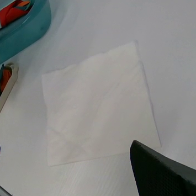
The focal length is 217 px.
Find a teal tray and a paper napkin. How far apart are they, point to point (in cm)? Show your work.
Teal tray: at (31, 26), depth ≈ 46.4 cm
Paper napkin: at (100, 109), depth ≈ 38.6 cm
Offset in the image plane ≈ 22.7 cm
Depth offset = 46.4 - 38.6 = 7.8 cm
Distance = √(offset in the image plane² + depth offset²) = √(22.7² + 7.8²) = 24.0 cm
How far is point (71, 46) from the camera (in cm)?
45.9
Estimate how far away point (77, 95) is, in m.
0.42
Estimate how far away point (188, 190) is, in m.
0.08
